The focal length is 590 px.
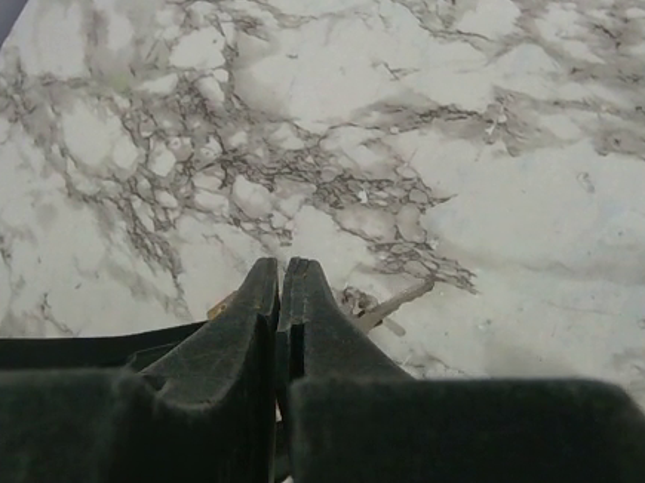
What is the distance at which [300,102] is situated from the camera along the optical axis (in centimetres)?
40.5

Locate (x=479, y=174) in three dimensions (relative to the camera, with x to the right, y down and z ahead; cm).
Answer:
(9.1, -3.9, 33.9)

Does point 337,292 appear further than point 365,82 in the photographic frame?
No

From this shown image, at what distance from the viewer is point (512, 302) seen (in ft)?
1.032

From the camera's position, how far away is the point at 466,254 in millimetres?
331

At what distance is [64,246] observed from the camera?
0.471m

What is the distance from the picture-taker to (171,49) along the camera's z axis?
47.5cm

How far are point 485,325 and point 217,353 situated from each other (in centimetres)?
25.4

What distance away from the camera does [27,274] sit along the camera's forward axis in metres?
0.483

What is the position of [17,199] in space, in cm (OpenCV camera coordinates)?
(-27.3, -3.8, 51.3)

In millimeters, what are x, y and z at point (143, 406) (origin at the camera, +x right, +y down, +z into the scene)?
(-11, 10, 35)

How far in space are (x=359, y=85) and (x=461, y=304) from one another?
0.529 ft

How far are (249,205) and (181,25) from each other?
0.611 feet

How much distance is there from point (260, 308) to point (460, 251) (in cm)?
24.3

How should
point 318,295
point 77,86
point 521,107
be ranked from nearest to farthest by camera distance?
point 318,295, point 521,107, point 77,86

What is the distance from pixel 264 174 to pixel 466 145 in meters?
0.139

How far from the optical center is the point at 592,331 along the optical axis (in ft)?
0.969

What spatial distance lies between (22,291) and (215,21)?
273 mm

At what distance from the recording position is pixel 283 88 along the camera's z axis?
414 millimetres

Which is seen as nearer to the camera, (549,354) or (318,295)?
(318,295)

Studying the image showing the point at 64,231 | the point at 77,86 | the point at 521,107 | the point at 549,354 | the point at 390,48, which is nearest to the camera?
the point at 549,354

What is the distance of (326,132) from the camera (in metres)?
0.390

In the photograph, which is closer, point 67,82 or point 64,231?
point 64,231
